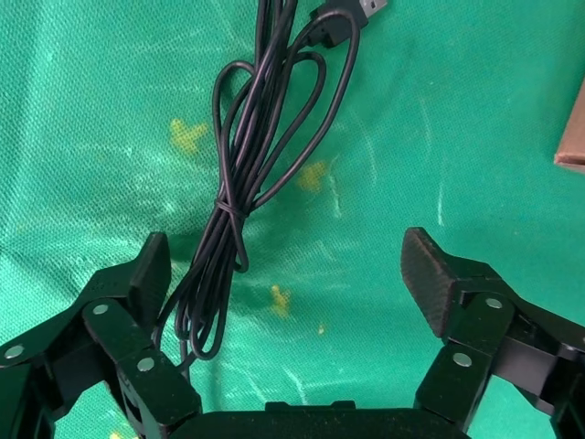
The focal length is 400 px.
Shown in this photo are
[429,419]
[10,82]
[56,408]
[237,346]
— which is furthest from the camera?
[237,346]

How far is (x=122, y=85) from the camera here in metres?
0.14

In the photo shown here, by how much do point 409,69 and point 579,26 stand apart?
0.10m

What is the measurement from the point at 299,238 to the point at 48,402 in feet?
0.38

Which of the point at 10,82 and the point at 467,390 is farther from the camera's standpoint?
the point at 10,82

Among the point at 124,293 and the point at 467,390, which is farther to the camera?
the point at 124,293

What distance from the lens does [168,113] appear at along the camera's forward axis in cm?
14.7

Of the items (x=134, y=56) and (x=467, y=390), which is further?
(x=134, y=56)

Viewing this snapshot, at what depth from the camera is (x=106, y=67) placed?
135mm

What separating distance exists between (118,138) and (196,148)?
1.14 inches

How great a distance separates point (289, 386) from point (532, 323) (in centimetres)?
12.6

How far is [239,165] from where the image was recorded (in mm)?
149

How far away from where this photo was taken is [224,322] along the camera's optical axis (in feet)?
0.56

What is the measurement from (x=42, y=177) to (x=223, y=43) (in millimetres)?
82

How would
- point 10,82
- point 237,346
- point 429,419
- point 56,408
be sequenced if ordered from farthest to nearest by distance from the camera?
point 237,346
point 10,82
point 56,408
point 429,419

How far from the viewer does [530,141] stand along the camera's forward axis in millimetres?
212

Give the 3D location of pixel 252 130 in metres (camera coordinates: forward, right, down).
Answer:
(0.147, -0.015, -0.033)

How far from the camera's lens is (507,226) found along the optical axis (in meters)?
0.22

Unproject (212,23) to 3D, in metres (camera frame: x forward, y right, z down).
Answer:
(0.144, -0.029, -0.072)

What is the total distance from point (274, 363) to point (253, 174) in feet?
0.32

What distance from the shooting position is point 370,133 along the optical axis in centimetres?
17.9

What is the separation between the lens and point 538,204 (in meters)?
0.23

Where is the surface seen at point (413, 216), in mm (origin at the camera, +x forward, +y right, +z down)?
(199, 58, -2)
